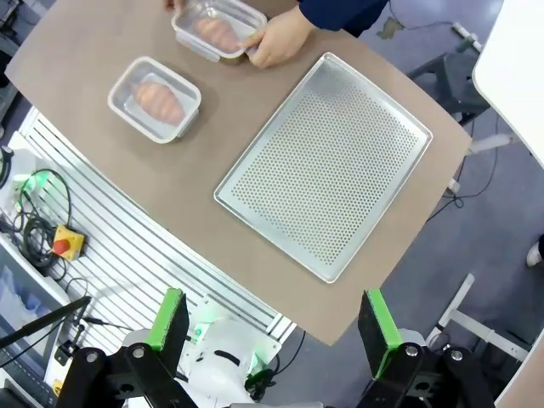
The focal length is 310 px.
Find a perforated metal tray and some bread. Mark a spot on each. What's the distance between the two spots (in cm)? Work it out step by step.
Perforated metal tray: pixel (312, 184), depth: about 62.5 cm
Bread: pixel (155, 98), depth: about 57.3 cm
Offset in the image plane: about 36.6 cm
Depth offset = 62.5 - 57.3 = 5.2 cm
Straight-line distance = sqrt(offset in the image plane^2 + depth offset^2) = sqrt(36.6^2 + 5.2^2) = 37.0 cm
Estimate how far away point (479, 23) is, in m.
1.52
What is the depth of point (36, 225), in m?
0.72
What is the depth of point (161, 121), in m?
0.61
